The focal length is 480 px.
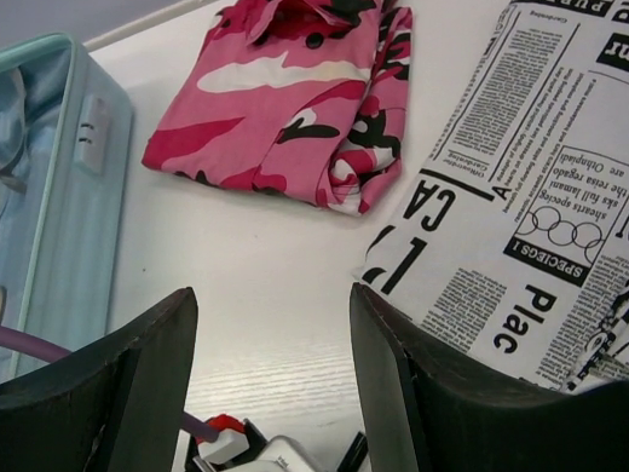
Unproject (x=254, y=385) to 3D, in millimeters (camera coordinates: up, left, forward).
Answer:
(-131, 53, 416)

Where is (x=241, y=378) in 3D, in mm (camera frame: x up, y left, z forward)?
(-126, 65, 422)

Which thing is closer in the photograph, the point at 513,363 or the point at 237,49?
the point at 513,363

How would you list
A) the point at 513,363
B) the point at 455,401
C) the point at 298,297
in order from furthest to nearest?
the point at 298,297, the point at 513,363, the point at 455,401

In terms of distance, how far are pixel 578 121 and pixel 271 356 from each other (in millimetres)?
315

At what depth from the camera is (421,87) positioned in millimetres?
467

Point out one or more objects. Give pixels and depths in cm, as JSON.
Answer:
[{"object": "folded pink camouflage garment", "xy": [287, 87], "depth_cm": 48.5}, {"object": "newspaper-print sheet", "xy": [529, 182], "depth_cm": 37.8}]

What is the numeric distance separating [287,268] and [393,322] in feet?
1.113

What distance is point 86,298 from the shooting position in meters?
0.452

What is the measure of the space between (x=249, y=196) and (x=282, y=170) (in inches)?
2.62

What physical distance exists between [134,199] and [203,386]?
23.3 cm

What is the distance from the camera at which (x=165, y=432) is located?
0.108 m

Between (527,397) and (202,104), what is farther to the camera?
(202,104)

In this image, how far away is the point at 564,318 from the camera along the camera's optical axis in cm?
33.5

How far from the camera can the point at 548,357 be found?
0.328m

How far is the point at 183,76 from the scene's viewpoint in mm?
584

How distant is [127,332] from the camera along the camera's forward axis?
0.102 metres

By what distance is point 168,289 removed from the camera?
479 millimetres
